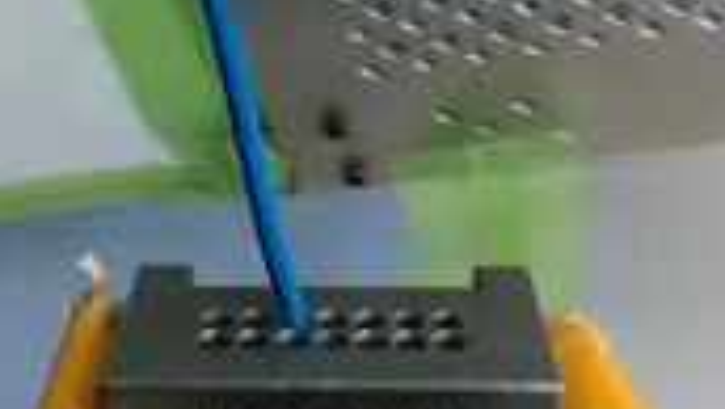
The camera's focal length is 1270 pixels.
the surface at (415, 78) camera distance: 46.9 cm.
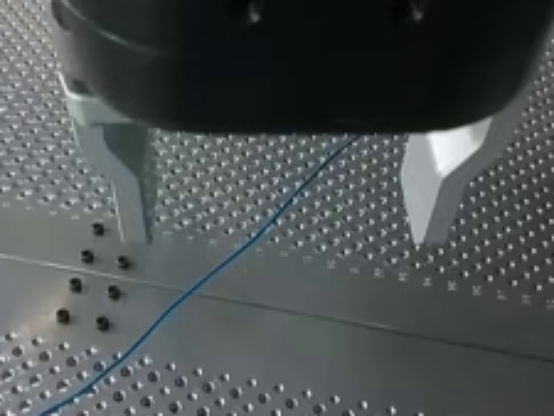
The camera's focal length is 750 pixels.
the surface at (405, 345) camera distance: 58.0 cm.
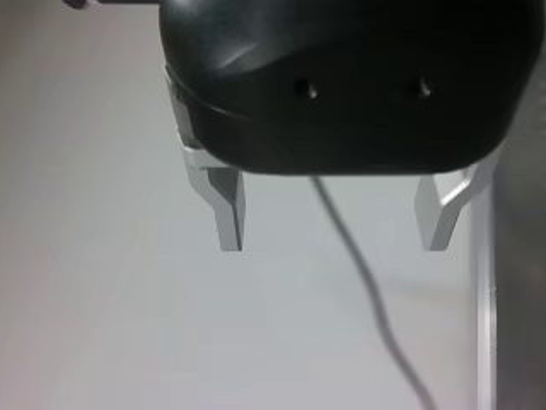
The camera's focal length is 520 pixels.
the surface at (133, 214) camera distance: 48.9 cm.
